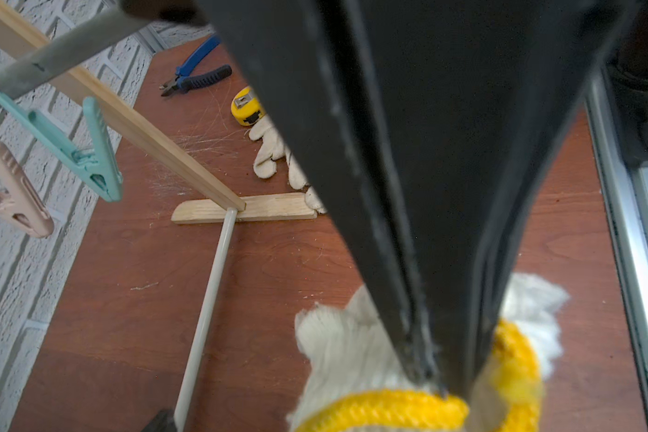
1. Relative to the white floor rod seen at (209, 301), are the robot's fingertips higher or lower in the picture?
The robot's fingertips are lower in the picture.
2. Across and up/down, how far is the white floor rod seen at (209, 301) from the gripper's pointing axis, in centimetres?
The gripper should go 10.3 centimetres to the left and 14.3 centimetres down.
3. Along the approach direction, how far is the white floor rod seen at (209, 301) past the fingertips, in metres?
About 0.242 metres along the axis.
